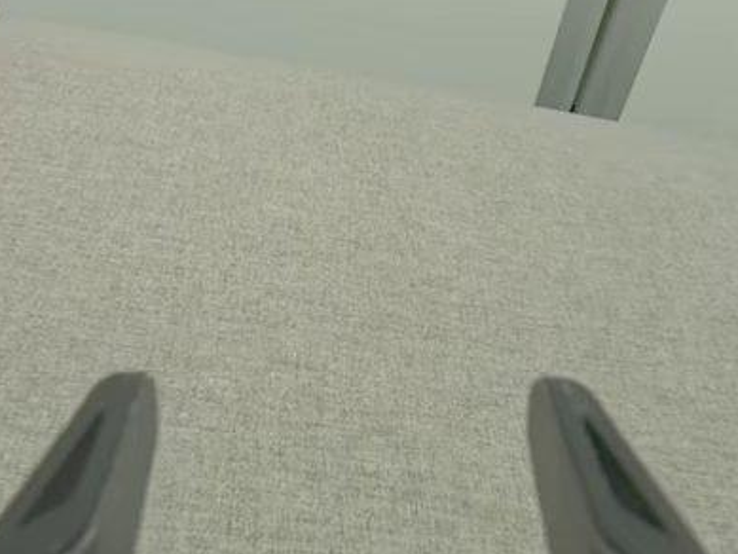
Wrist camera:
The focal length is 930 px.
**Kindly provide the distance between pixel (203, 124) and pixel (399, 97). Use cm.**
11.6

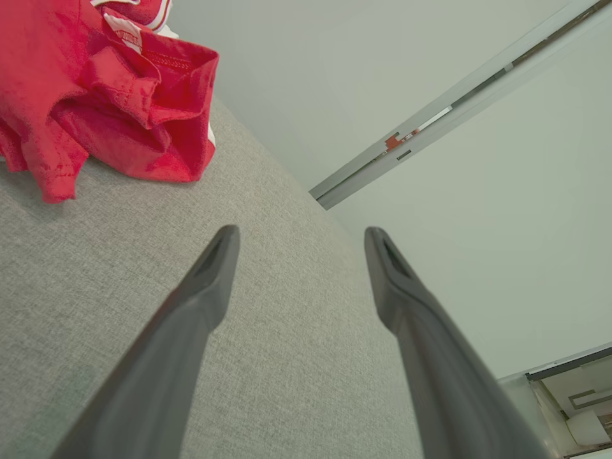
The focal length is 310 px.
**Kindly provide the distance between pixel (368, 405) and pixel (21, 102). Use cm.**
33.2

